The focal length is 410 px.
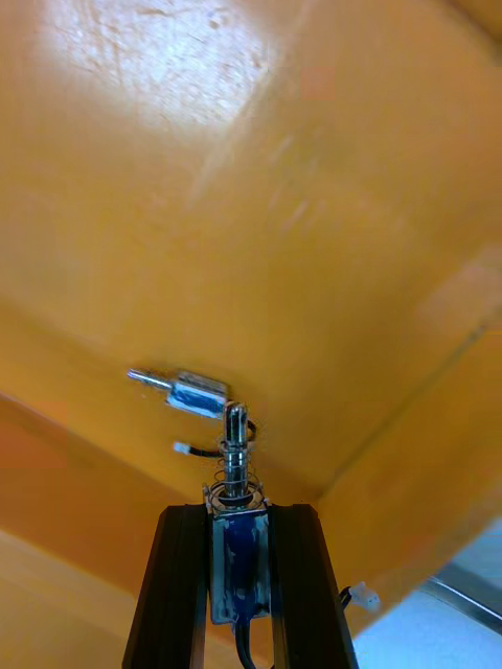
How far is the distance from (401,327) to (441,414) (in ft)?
0.150

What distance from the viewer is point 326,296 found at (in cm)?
20.1

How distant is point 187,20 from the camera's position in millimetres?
166

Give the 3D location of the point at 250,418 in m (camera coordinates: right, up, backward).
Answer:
(0.005, -0.052, -0.226)

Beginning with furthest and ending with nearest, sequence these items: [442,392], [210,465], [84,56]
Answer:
[210,465] > [442,392] > [84,56]

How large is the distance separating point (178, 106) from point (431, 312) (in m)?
0.152

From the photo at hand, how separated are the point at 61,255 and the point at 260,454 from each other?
0.492 feet

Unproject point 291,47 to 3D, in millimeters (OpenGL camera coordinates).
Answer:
(21, 114, -168)

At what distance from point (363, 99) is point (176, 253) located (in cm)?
10.6

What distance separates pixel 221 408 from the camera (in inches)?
8.23

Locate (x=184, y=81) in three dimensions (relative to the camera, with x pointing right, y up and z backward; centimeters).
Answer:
(-2.4, 10.4, -17.4)

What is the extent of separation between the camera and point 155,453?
23.6cm

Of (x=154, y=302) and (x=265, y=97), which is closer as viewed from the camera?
(x=265, y=97)

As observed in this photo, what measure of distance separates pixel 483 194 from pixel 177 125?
0.140 m

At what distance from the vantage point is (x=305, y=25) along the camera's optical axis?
165 millimetres

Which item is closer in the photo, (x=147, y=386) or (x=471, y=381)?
(x=471, y=381)

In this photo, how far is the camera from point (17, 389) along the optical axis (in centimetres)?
22.6

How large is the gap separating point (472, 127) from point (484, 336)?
9.7 cm

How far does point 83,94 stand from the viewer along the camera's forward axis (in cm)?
17.7

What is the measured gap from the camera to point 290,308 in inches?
8.05

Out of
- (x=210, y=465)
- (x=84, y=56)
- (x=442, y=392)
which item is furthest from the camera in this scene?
(x=210, y=465)

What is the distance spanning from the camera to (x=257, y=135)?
180 millimetres

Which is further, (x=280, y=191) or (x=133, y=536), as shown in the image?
(x=133, y=536)
